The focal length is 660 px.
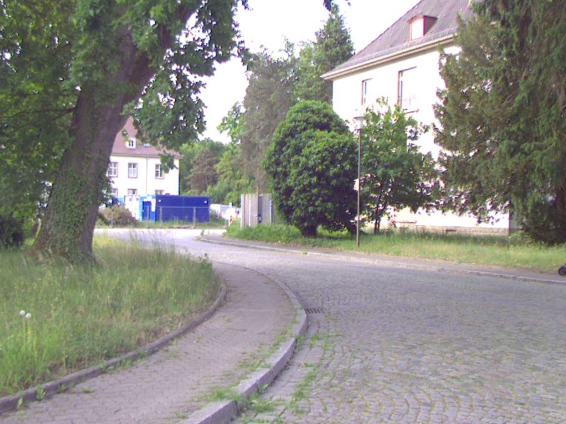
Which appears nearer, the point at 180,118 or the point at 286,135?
the point at 180,118

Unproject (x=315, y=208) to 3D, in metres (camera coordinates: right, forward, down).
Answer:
(1.38, 31.14, -0.14)

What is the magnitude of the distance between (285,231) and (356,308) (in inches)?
862

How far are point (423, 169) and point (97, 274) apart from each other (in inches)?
817

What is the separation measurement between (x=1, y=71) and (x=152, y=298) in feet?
20.6

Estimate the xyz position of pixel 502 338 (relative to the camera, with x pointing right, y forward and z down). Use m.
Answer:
(2.67, 8.71, 1.51)

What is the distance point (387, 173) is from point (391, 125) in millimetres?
2340

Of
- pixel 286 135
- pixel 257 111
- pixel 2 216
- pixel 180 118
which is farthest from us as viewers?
pixel 257 111

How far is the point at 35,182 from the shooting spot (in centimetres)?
1362

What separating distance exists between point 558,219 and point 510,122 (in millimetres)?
4475

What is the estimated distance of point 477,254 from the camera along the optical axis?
76.9ft

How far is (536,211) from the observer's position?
2624 cm

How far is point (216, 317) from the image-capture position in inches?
362

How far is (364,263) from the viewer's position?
2080cm

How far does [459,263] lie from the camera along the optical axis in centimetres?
2198

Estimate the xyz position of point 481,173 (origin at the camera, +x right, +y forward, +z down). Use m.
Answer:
(7.41, 26.69, -1.41)

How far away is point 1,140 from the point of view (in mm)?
15085

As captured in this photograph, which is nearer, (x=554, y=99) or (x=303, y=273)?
(x=303, y=273)

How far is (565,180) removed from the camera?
90.2 feet

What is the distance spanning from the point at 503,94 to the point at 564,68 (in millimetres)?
6459

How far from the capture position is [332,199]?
30749 mm

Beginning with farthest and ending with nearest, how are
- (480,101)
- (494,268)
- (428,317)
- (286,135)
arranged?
(286,135) → (480,101) → (494,268) → (428,317)

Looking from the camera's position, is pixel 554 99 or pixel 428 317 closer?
pixel 428 317
